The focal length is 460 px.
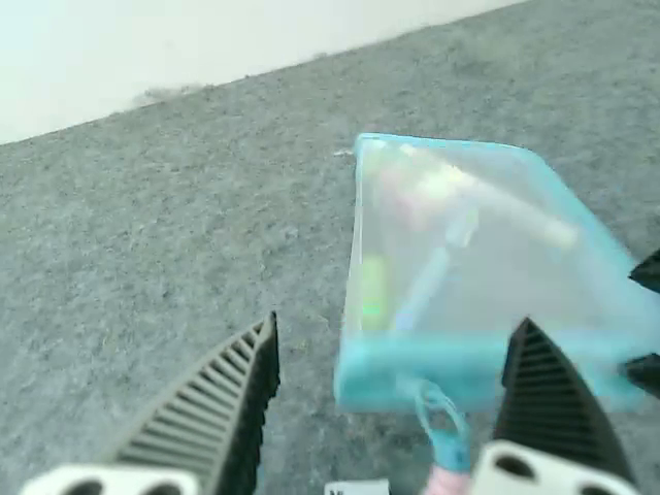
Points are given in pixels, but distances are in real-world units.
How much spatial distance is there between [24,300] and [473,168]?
270 millimetres

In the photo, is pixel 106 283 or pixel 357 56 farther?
pixel 357 56

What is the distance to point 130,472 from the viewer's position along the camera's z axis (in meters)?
0.072

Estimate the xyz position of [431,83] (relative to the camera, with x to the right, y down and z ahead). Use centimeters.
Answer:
(7.5, -12.2, 33.9)

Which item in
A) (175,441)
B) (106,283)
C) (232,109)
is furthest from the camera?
(232,109)

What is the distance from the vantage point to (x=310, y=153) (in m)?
0.311

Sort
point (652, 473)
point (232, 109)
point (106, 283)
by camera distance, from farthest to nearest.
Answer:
point (232, 109)
point (106, 283)
point (652, 473)

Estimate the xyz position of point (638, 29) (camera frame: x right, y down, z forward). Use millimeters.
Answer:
(236, -169, 352)

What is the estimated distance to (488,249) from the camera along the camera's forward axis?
0.236 metres

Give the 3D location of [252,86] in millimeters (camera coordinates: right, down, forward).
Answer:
(-59, -128, 361)

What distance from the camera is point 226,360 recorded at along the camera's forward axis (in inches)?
4.19

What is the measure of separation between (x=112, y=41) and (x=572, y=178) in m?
0.367

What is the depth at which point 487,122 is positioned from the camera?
0.308 meters

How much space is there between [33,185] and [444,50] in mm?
315

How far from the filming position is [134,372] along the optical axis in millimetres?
231

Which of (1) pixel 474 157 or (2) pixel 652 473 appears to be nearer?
(2) pixel 652 473

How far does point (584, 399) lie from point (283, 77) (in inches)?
12.97

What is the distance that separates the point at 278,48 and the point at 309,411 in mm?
299

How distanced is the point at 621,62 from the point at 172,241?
0.329m

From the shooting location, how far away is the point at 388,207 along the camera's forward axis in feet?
0.862

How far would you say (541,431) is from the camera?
8.5 centimetres

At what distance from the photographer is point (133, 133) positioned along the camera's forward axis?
34.4 centimetres
